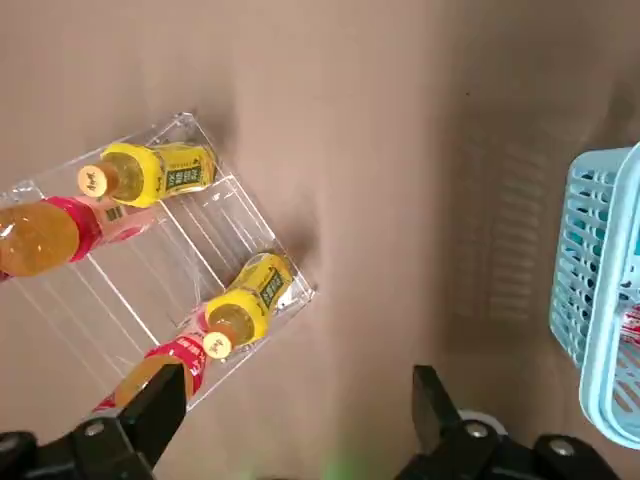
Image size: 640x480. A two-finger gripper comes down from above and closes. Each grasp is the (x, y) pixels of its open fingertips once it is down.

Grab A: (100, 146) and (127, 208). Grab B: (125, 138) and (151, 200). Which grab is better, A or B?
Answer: A

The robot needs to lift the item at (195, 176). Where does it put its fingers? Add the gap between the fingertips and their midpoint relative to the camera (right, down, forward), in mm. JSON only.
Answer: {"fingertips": [[111, 136], [126, 218]], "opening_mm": 77, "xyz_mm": [-193, -64, 367]}

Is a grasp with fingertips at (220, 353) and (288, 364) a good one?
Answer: No

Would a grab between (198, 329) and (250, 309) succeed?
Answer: Yes

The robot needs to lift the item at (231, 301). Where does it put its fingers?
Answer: [[205, 300], [232, 363]]

